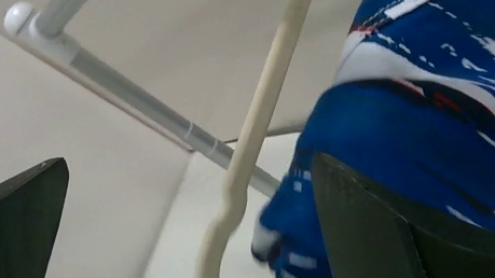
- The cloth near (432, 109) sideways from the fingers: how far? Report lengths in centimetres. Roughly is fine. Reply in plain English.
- The sideways correction needed to align the end effector with the cloth is 12 centimeters to the right.
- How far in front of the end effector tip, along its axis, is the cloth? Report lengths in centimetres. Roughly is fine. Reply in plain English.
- The remaining forward travel before the fingers are even with the cloth is 6 centimeters.
